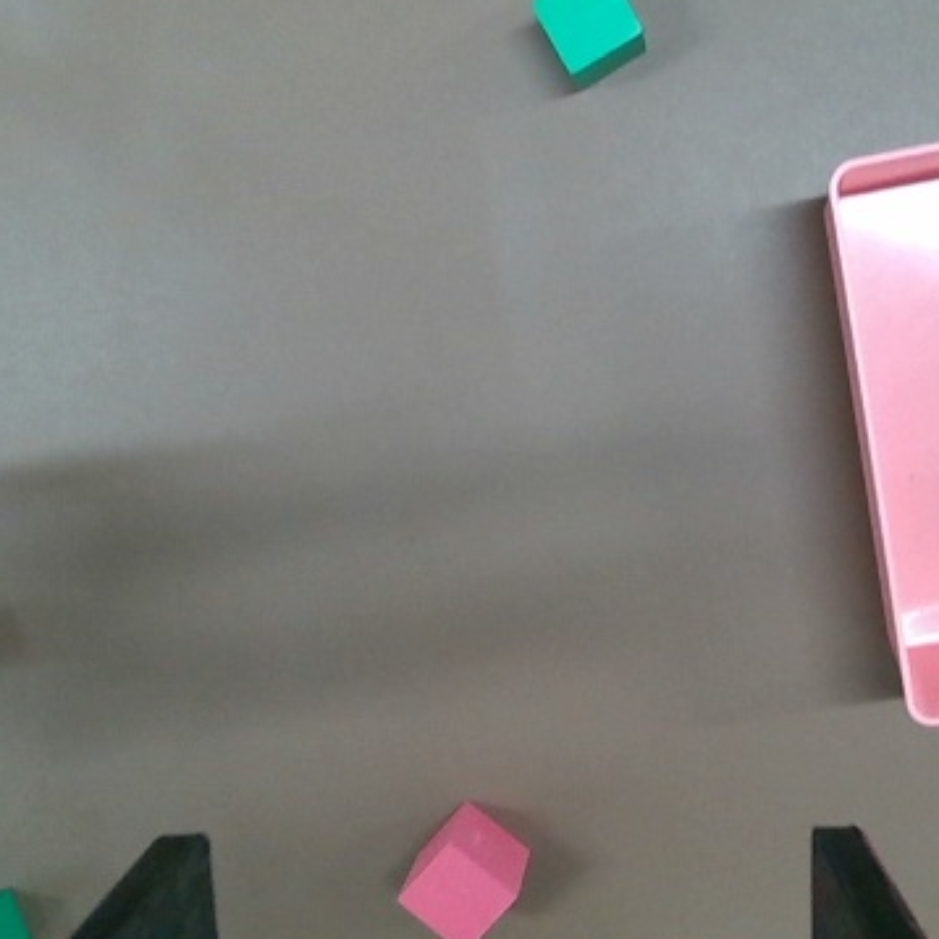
Q: Answer up or down. In the frame, which way is the green cube at x=588, y=22 from the pink cube at x=473, y=864?
A: Up.
Q: With fingers that open to 200 mm, is the pink cube at x=473, y=864 narrow enough for the gripper to close around it? Reply YES or NO.
A: YES.
